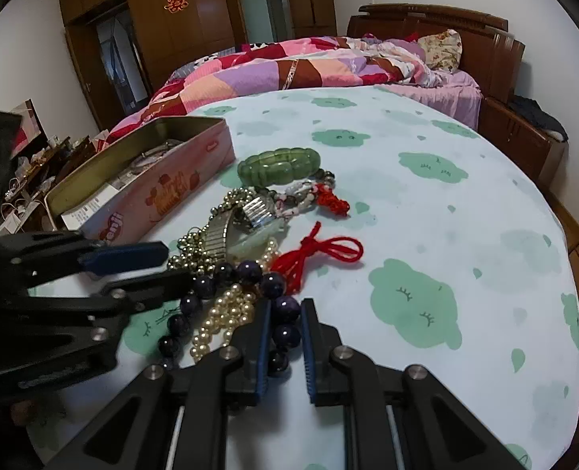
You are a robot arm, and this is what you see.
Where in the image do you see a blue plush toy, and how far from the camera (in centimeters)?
I can't find the blue plush toy in this picture.
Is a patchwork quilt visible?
Yes
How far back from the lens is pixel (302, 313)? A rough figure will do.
11 cm
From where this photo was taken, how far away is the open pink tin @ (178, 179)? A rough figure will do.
20 cm
